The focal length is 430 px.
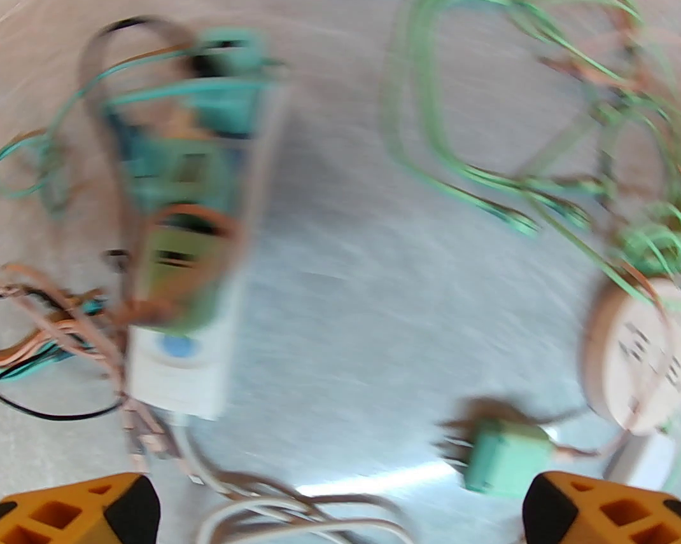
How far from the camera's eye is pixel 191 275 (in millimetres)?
153

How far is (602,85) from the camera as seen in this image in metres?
0.24

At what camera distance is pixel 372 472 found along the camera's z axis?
23.0 centimetres

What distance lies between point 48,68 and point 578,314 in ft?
1.31

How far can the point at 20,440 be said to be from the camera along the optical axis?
21.7 centimetres

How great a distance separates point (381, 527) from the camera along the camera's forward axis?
21.3 centimetres

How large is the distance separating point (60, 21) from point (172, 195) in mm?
231

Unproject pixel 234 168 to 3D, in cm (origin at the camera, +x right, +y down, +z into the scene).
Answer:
(-4.9, -4.8, 19.1)

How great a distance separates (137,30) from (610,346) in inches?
14.10

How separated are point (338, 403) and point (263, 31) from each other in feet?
0.75

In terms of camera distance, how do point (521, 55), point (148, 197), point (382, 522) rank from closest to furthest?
point (148, 197) < point (382, 522) < point (521, 55)

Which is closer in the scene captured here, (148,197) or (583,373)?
(148,197)

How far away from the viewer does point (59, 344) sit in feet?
0.68

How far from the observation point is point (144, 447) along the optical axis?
221 mm

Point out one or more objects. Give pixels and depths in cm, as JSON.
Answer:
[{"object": "white power strip", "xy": [179, 358], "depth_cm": 19.7}, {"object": "loose green plug", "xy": [507, 457], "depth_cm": 20.4}]

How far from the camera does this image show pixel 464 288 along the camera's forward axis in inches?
9.21

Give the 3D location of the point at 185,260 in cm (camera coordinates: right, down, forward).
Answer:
(-5.8, -0.4, 15.3)

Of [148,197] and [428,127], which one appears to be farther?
[428,127]
